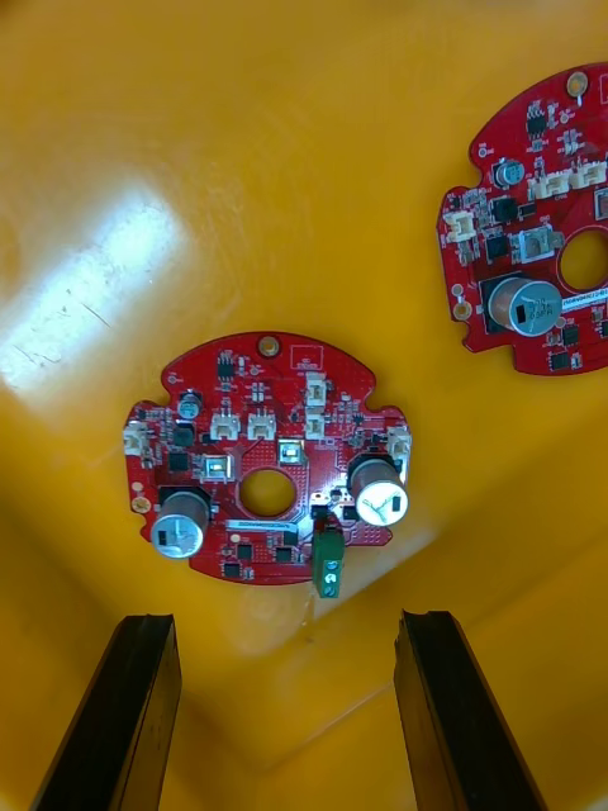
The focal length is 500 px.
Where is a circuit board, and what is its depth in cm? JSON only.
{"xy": [544, 170], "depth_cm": 14.5}
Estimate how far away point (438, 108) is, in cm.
15.3
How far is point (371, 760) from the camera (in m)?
0.175
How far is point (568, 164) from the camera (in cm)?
14.5
